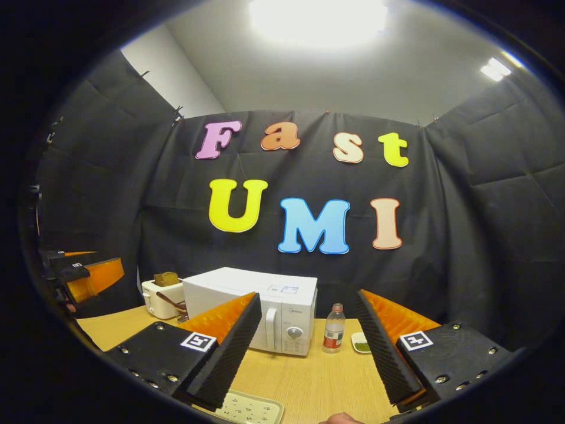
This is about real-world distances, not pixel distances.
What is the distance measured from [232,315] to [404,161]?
43.51 inches

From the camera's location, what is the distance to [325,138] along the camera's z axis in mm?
975

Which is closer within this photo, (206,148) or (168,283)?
(168,283)

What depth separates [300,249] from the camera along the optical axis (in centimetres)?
87.4

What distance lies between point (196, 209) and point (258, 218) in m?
0.372

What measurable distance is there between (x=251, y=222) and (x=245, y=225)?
0.120 feet

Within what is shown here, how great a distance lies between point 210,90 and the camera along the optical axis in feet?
6.087

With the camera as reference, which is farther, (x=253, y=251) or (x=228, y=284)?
(x=253, y=251)

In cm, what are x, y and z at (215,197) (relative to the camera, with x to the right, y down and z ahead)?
(-37.1, -8.9, 98.5)

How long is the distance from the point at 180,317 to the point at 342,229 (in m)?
0.816

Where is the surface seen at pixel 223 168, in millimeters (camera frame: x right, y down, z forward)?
(-339, -281, 1016)

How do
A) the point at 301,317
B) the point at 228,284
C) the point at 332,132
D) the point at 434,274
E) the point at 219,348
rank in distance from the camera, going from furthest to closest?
1. the point at 332,132
2. the point at 434,274
3. the point at 228,284
4. the point at 301,317
5. the point at 219,348

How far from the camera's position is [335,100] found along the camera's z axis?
74.09 inches

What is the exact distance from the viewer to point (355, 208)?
34.03 inches

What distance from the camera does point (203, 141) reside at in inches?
41.82

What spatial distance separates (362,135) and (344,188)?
16.31 inches

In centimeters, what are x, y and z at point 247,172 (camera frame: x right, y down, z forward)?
(-19.3, -23.9, 99.1)

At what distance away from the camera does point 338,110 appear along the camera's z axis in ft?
6.686

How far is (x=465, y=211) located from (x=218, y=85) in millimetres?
2763

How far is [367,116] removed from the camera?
0.980m

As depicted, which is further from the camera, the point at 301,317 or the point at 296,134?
the point at 296,134

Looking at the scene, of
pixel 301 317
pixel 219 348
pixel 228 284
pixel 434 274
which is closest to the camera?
pixel 219 348

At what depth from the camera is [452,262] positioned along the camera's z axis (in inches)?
21.54
